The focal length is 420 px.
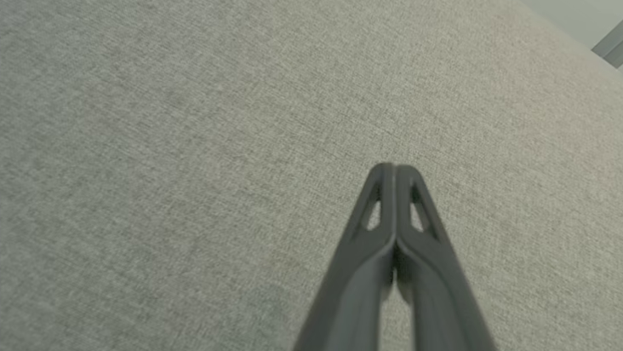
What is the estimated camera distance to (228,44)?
19.8cm

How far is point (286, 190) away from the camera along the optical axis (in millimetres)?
170

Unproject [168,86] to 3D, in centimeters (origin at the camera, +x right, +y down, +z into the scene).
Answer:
(-5.7, -3.6, 17.7)

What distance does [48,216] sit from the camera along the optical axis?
14.3 cm

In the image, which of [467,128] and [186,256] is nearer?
[186,256]

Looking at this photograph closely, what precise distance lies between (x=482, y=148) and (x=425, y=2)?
12.6 centimetres

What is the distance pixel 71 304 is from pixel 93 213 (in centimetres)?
2.9

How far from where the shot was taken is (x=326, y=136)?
7.38 inches

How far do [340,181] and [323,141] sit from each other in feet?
0.065

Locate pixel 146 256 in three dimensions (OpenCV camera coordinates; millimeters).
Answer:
(-52, 26, 145)

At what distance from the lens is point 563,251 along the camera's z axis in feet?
0.642

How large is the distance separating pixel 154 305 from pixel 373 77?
14.4 centimetres

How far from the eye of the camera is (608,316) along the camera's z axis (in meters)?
0.185

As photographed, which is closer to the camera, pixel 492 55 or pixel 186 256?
pixel 186 256

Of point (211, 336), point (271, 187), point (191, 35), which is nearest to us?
point (211, 336)

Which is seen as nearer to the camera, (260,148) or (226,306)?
(226,306)

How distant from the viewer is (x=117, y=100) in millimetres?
168

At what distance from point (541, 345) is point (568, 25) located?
63.2cm

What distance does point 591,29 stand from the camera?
0.599 meters

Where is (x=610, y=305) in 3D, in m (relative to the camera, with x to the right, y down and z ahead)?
(0.150, 0.067, 0.188)

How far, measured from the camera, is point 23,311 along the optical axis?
5.12 inches

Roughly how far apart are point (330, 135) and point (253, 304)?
79 millimetres

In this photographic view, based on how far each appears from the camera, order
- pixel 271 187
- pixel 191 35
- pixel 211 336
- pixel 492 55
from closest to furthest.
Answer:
pixel 211 336
pixel 271 187
pixel 191 35
pixel 492 55
